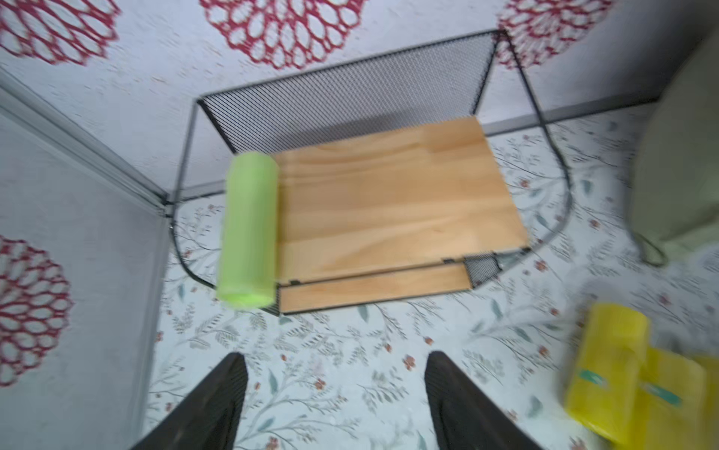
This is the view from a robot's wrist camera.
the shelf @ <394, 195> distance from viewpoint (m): 0.256
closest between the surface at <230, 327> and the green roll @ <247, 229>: green roll @ <247, 229>
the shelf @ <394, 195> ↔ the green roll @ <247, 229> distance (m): 0.143
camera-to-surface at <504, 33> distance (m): 0.211
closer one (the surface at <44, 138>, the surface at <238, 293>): surface at <238, 293>
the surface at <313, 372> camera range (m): 0.357
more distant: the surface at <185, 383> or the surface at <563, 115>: surface at <563, 115>
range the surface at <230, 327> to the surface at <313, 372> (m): 0.149
